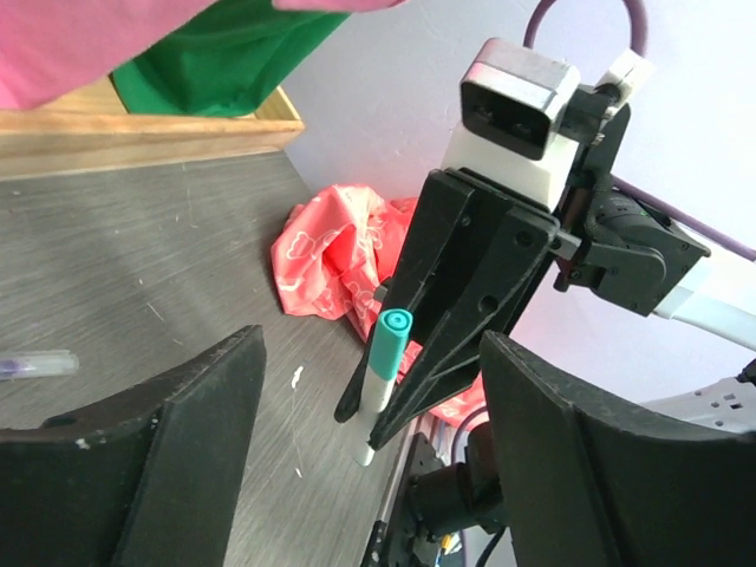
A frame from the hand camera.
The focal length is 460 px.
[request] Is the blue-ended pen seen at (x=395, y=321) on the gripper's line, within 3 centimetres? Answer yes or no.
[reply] yes
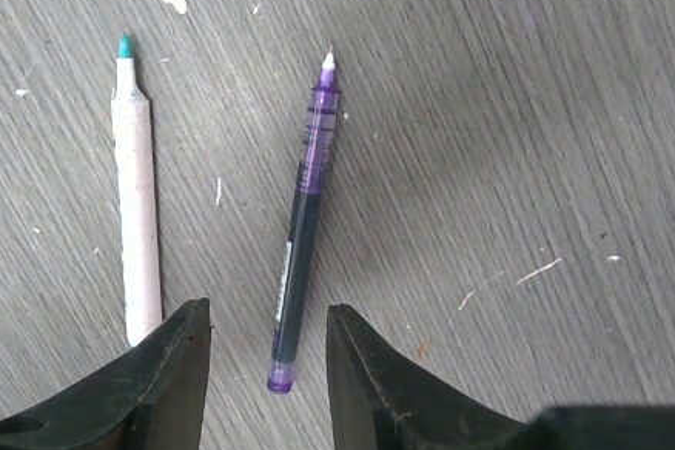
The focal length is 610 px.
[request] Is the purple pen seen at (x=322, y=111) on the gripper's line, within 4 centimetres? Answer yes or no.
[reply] yes
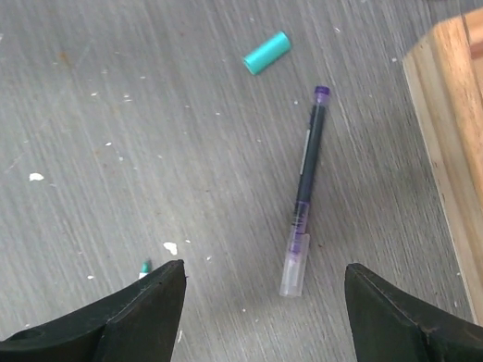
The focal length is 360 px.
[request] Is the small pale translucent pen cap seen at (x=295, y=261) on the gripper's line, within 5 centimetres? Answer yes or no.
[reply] no
